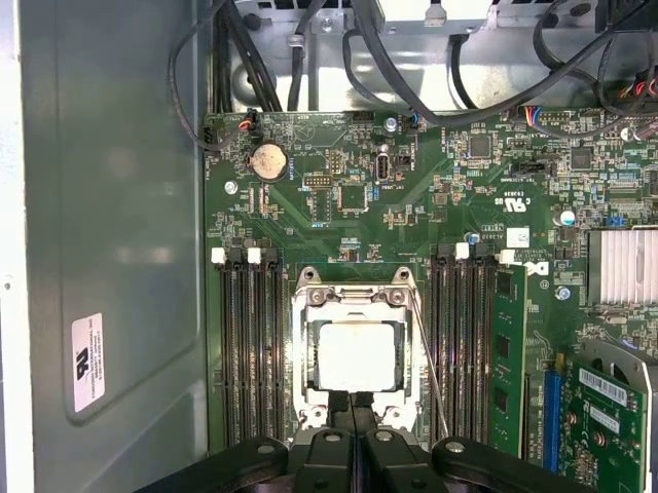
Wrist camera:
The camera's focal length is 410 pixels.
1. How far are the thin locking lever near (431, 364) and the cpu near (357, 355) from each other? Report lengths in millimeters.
44 mm
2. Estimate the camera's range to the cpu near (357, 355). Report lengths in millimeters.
235 mm
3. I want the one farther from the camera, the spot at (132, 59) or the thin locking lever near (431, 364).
The thin locking lever near (431, 364)
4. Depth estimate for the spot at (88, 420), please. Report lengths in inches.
5.4 in
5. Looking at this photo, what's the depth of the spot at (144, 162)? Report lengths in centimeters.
17.6 cm
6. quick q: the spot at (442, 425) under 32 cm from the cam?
Yes
